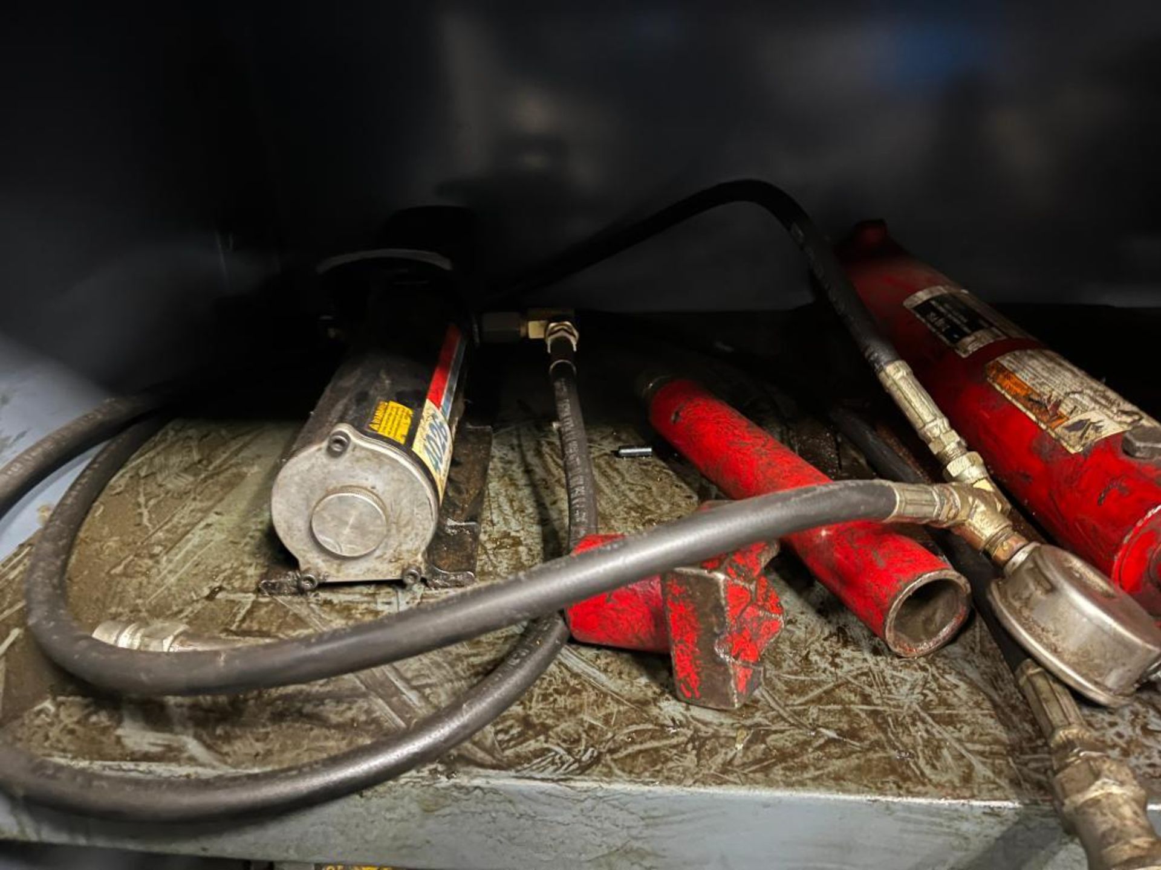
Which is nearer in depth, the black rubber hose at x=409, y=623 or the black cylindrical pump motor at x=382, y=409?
black rubber hose
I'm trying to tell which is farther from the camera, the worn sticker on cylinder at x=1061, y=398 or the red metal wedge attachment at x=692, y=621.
worn sticker on cylinder
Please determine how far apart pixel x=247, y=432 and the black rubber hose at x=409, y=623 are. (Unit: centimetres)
37.2
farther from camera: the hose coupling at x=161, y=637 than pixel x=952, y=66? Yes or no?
no
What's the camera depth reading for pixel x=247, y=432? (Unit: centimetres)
80.3
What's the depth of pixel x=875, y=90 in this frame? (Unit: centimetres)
88.6
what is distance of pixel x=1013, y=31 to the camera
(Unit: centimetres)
85.2
